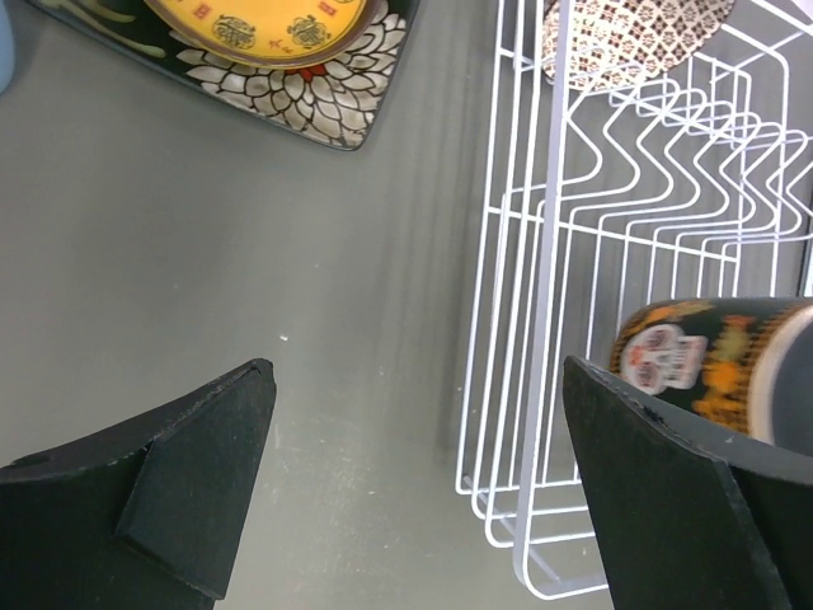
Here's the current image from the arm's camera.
The along-axis distance from the fingertips to the amber-yellow plate at (255, 32) works out to 218 millimetres.
For the fingertips to be even with the floral plate at (325, 102), the arm must advance 202 millimetres.
To reach the amber-yellow plate at (255, 32), the hand has to go left.
The lateral shift required before the jaws line up with the floral plate at (325, 102) is 55 millimetres left.
